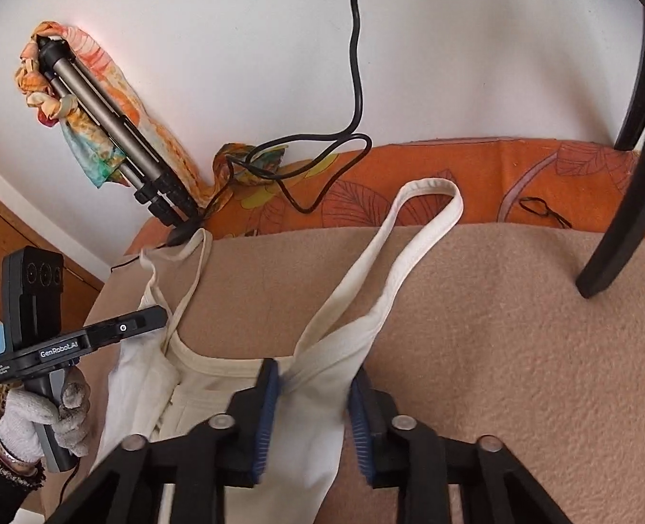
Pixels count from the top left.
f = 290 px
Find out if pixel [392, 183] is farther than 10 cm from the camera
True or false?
True.
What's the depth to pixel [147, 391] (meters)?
About 0.162 m.
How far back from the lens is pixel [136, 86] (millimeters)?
About 233 mm.
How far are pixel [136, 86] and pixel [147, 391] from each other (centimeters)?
About 30.6 cm.
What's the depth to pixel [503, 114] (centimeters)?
About 16.1 cm.
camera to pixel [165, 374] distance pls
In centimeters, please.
About 16.9 cm.
